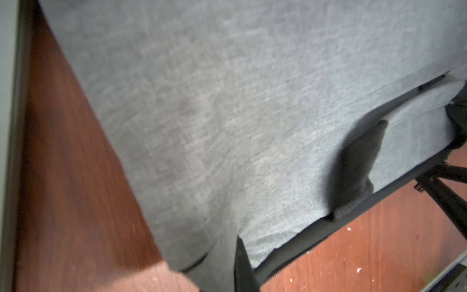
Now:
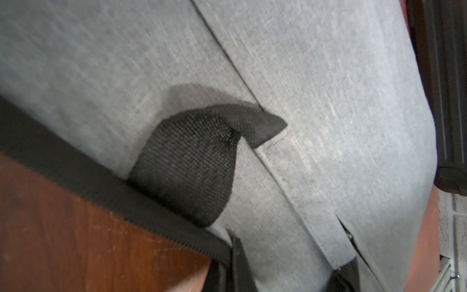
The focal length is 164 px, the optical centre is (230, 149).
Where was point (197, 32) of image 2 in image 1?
out of view
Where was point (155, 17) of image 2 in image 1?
out of view
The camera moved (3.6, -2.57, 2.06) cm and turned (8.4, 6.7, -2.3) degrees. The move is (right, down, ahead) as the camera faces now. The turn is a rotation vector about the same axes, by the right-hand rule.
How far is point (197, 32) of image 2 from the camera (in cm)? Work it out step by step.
Match in image 1: out of view, so can't triangulate
Depth by eye ≈ 6.8 cm
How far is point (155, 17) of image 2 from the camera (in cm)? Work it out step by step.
Match in image 1: out of view, so can't triangulate
Depth by eye ≈ 6.2 cm
